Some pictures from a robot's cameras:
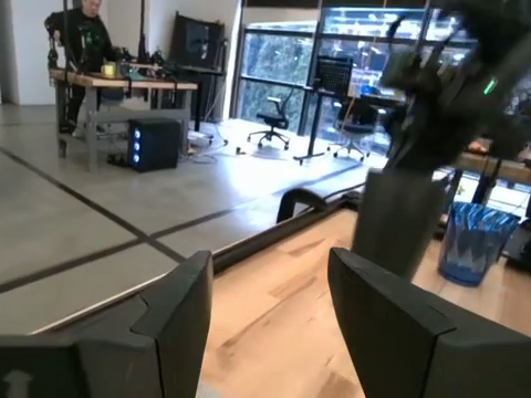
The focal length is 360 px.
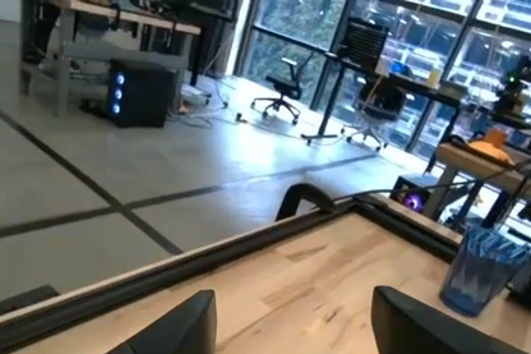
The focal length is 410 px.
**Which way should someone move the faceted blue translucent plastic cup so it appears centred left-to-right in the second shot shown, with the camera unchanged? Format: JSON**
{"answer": "left"}

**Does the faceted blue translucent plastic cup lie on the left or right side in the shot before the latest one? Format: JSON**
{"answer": "right"}

